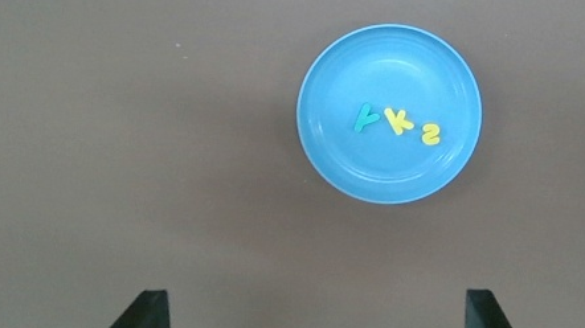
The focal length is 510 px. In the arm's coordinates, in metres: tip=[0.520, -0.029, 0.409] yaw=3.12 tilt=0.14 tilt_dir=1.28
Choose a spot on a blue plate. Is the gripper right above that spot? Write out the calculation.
Blue plate: pixel (389, 103)
Spot straight below the gripper: (355, 81)
Gap right in the picture ≈ 0.038 m
Gap up in the picture ≈ -0.025 m
Picture right, in the arm's axes = (cos(yaw), sin(yaw)) = (cos(3.12), sin(3.12)) = (-1.000, 0.022)
Picture up, in the arm's axes = (-sin(yaw), cos(yaw)) = (-0.022, -1.000)
Move = gap right × picture right + gap up × picture up = 0.038 × (-1.000, 0.022) + (-0.025) × (-0.022, -1.000) = (-0.037, 0.026) m
Target = tip + move = (0.520, -0.029) + (-0.037, 0.026) = (0.483, -0.003) m
Distance to move = √((-0.037)² + 0.026²) = 0.045 m
Lined up (within 0.02 m)? 0.045 ≥ 0.02, so no
